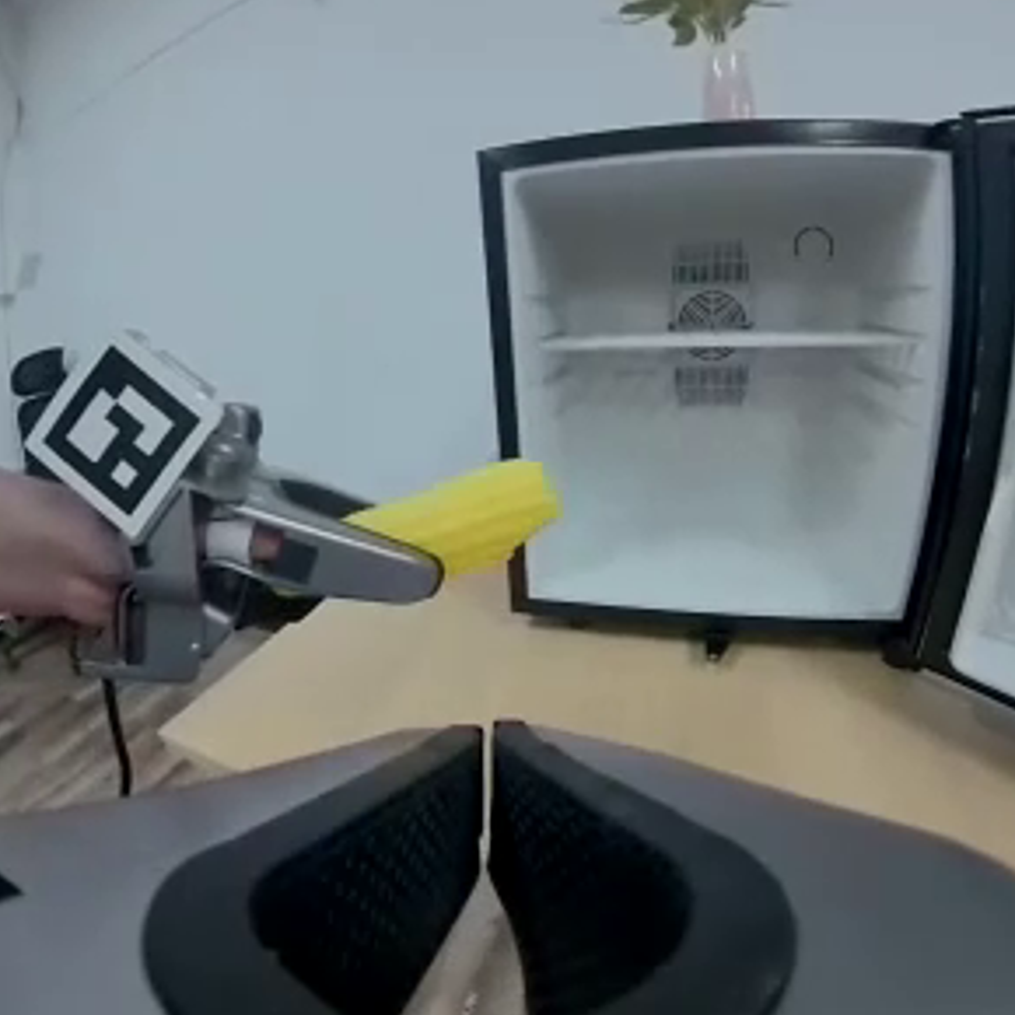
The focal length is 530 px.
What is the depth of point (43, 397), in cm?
174.3
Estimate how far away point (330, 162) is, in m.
1.232
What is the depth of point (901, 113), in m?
0.783
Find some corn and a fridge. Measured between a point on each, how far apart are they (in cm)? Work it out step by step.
Corn: at (456, 505), depth ≈ 26.2 cm
Fridge: at (715, 379), depth ≈ 61.1 cm
Difference across the image ≈ 31.3 cm
Depth difference = 61.1 − 26.2 = 34.9 cm
Distance = √(difference across the image² + depth difference²) = √(31.3² + 34.9²) = 46.9 cm
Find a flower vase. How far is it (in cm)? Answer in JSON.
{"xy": [701, 1], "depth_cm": 44.1}
